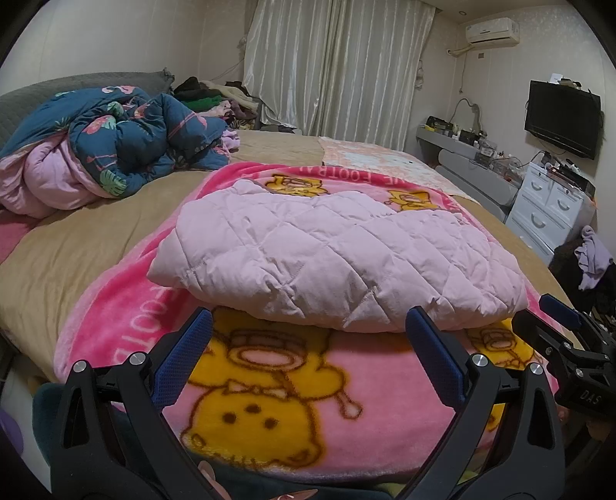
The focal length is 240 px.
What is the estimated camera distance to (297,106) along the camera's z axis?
252.2cm

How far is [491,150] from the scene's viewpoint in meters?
1.657

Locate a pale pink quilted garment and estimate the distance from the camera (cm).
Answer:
(331, 254), 26.8 cm

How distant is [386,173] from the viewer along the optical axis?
1.033 meters

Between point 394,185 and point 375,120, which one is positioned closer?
point 394,185

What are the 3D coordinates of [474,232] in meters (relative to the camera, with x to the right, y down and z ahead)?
(0.332, -0.025, 0.385)

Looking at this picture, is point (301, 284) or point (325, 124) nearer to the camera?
point (301, 284)

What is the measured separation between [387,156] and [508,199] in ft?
3.233

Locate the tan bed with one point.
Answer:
[58,262]

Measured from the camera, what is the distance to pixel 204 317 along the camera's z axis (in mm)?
102

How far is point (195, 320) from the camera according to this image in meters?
0.095

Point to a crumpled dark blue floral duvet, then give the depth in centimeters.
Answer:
[116, 154], 56.0 centimeters

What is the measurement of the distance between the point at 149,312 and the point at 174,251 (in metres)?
0.114

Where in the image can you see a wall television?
[562, 119]

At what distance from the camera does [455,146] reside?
1904 mm

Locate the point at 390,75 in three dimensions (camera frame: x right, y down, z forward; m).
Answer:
(1.013, -2.072, 2.229)

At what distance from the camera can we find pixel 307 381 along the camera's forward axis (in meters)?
0.236

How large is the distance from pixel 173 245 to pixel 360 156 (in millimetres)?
1272

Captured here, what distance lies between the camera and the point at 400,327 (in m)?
0.263

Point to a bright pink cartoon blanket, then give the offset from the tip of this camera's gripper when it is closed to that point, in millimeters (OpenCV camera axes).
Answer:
[270, 404], offset (-40, 135, 79)

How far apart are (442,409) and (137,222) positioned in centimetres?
72.0

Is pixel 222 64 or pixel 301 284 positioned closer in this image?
pixel 301 284
